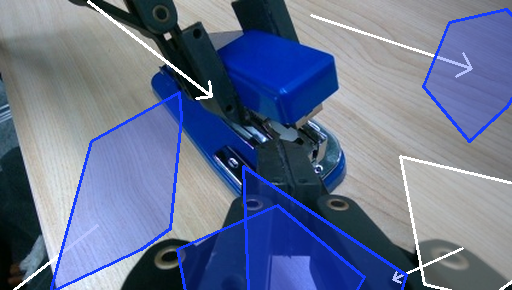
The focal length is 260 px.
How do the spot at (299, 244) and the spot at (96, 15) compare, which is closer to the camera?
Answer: The spot at (299, 244) is in front.
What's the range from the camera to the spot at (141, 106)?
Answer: Looks like 17.9cm.
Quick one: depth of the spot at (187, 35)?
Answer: 8.2cm.
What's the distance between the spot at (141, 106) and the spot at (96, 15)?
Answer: Somewhere around 14.5cm.
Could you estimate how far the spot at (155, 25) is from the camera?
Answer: That's 7.8cm.
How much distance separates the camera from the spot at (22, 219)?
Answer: It's about 21.1cm away.
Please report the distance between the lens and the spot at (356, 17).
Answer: It's 21.5cm away.
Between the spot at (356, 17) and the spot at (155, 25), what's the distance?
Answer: 19.1cm
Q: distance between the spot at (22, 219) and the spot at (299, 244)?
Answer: They're about 24.8cm apart.
